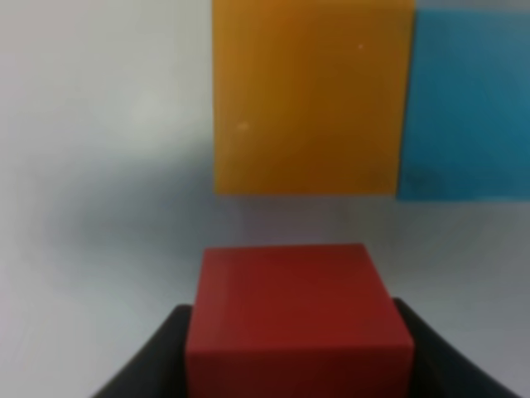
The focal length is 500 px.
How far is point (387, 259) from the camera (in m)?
0.147
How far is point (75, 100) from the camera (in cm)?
13.9
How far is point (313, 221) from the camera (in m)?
0.145
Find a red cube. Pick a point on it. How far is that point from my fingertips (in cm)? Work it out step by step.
Where the fingertips would meet: at (282, 330), depth: about 12.0 cm
Red cube: at (298, 318), depth: about 10.1 cm
Forward = object depth - fingertip depth = 10.1 - 12.0 = -1.9 cm
Right of the fingertips: about 0.2 cm
Down from the fingertips: about -0.7 cm
Distance = sqrt(forward^2 + right^2 + down^2) = sqrt((-1.9)^2 + 0.2^2 + (-0.7)^2) = 2.0 cm
